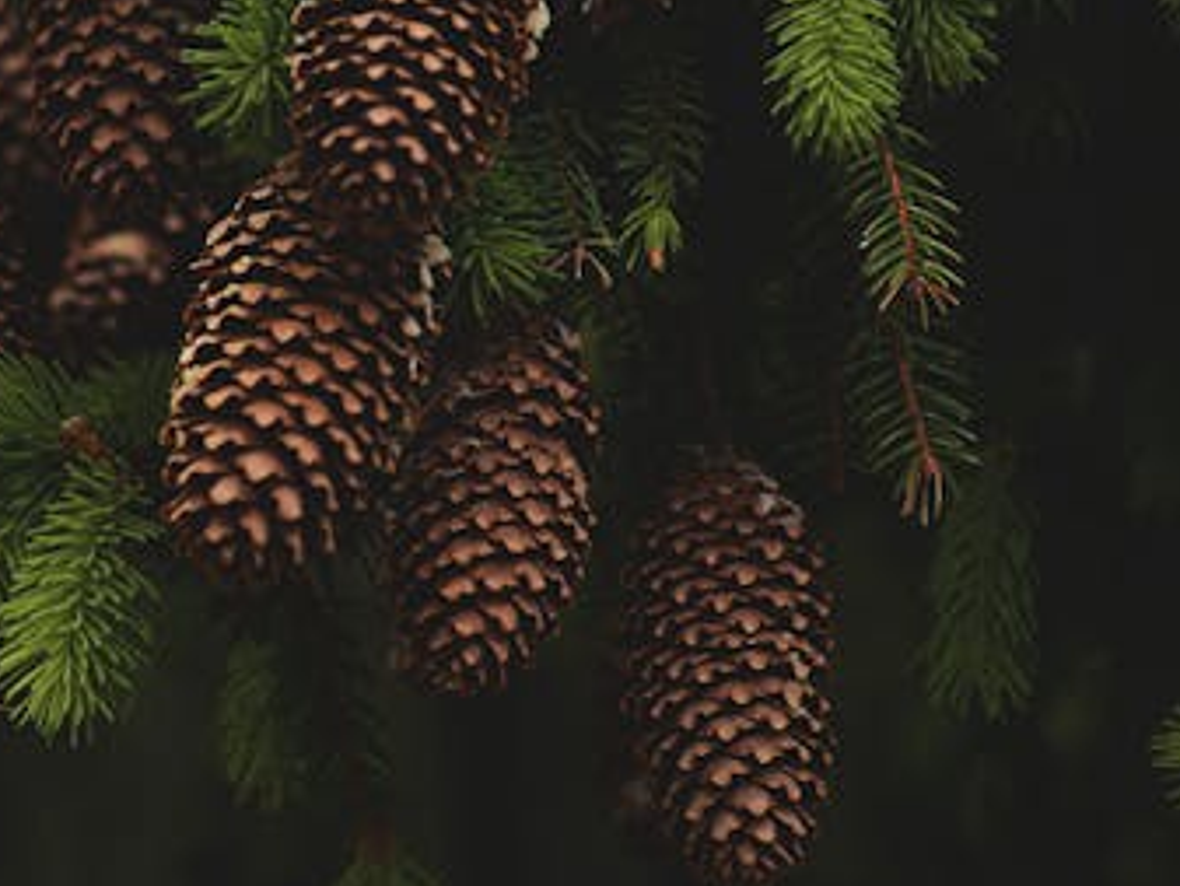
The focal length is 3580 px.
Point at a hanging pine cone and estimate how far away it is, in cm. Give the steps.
Position in the image: (730, 674)
Edges: (723, 464), (733, 880)
Size in pixels = √((733 − 723)² + (880 − 464)²) = 416 px
Physical size ≈ 10.6 cm
Distance = focal length × physical size / size in pixels = 3580 × 10.6 / 416 = 91.2 cm
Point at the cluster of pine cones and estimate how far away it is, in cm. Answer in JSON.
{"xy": [323, 236], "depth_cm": 86.8}
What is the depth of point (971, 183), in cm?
100.2
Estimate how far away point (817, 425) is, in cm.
98.5
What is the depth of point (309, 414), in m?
0.84
